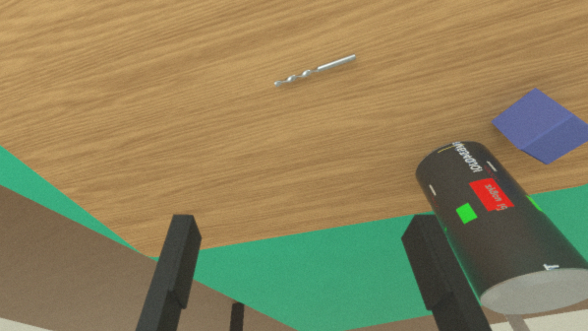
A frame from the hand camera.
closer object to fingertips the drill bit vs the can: The drill bit
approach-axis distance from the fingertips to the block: 88mm
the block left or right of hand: Right
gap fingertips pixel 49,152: 261mm
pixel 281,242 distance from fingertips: 261mm
